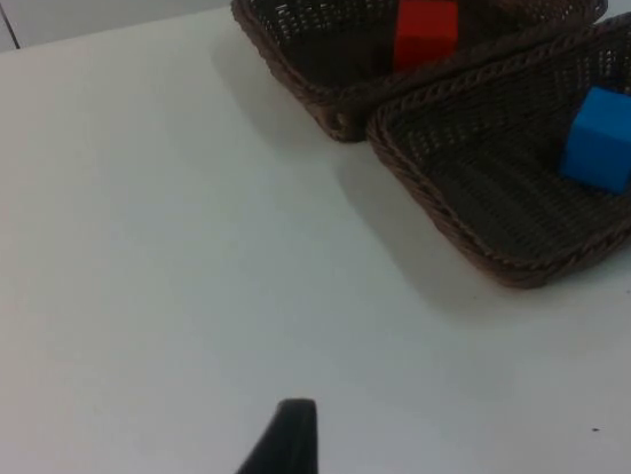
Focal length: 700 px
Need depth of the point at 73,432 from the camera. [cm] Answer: Its depth is about 43.5 centimetres.
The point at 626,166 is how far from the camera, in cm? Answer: Roughly 50.2 centimetres from the viewpoint.
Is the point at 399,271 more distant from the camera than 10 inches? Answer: Yep.
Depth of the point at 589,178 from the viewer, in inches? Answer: Estimated at 20.6 inches.
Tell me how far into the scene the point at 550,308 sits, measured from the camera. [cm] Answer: Close to 47.4 centimetres.
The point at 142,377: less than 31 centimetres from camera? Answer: Nope.
